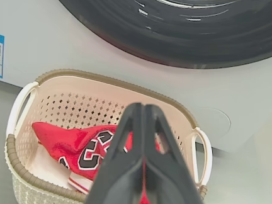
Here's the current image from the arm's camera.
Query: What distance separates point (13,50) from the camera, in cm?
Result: 54.4cm
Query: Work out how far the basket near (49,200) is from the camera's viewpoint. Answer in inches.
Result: 15.6in
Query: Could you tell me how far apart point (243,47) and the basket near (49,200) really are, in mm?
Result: 336mm
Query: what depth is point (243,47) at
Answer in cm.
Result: 43.7cm
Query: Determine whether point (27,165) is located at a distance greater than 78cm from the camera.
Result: no
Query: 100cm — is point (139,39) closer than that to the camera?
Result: yes
